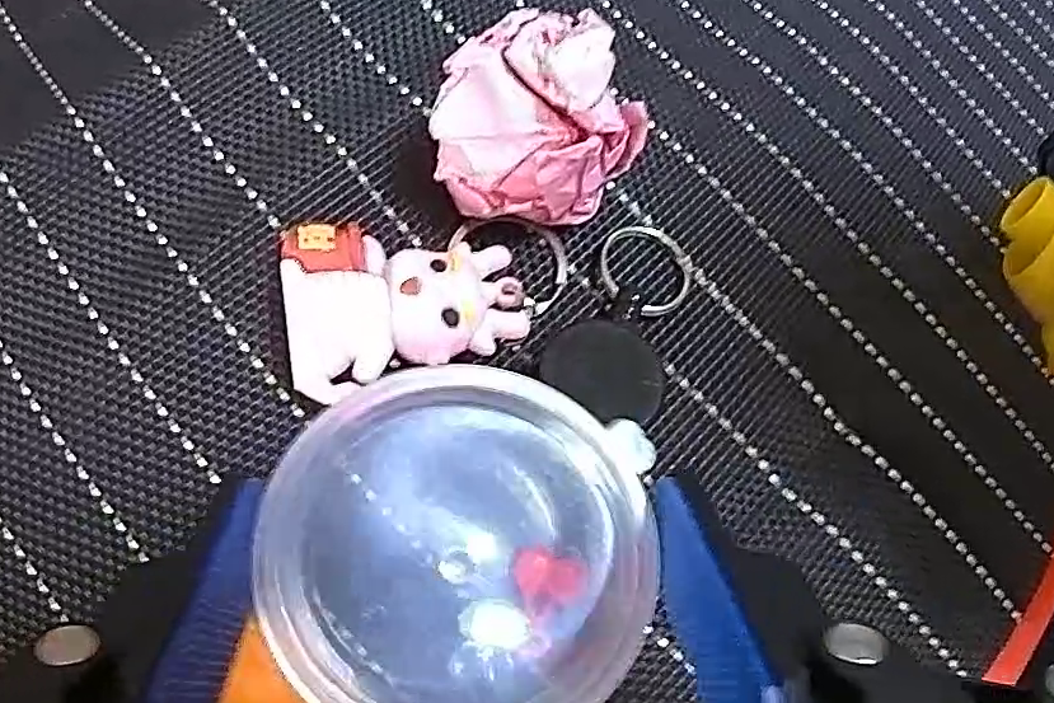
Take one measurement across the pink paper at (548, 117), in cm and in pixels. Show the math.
True span ≈ 4.0 cm
Edges: (431, 115), (649, 120)
Span in pixels = √((649 - 431)² + (120 - 115)²) = 218 px
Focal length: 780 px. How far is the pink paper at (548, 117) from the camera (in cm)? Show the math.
Depth = focal length · true span / span in pixels = 780 · 4.0 / 218 = 14.3 cm
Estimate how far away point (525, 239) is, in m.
0.159
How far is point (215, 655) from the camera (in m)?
0.090
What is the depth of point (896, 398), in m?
0.155
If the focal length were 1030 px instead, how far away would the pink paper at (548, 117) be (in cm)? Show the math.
Depth = focal length · true span / span in pixels = 1030 · 4.0 / 218 = 18.9 cm
